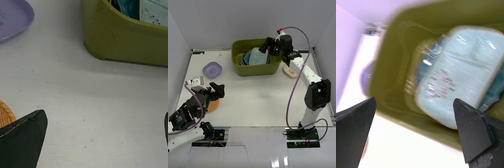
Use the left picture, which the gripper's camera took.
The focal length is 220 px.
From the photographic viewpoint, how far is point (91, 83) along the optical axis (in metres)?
0.500

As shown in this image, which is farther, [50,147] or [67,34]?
[67,34]

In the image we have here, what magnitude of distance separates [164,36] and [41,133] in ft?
1.214

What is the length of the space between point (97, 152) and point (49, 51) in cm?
24.7

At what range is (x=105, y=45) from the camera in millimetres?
475

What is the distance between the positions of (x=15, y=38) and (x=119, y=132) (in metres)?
0.305

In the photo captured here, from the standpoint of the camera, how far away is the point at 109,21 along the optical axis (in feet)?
1.358

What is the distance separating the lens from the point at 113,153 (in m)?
0.439

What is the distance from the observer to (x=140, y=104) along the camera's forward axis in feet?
1.685

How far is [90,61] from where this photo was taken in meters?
0.529

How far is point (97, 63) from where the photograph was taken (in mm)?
532

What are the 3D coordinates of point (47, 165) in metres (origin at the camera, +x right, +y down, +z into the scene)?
(-0.064, 0.147, 0.396)

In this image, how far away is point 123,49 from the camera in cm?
48.2

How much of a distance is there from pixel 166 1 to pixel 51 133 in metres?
0.458

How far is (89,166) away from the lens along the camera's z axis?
414 mm

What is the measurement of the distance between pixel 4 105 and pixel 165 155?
0.352 m

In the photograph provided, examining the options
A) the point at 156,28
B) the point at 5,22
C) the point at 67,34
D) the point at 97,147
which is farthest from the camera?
the point at 67,34

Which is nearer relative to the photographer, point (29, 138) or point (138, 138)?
point (29, 138)

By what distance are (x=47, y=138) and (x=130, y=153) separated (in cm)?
17.4

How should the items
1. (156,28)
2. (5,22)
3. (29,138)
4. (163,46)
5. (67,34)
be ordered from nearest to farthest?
(29,138), (156,28), (163,46), (5,22), (67,34)

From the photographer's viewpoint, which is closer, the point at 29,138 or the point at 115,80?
the point at 29,138

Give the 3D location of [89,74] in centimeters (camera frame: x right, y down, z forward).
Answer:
(1.5, -2.1, 51.0)

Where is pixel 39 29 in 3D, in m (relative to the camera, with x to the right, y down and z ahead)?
(-0.102, -0.128, 0.528)
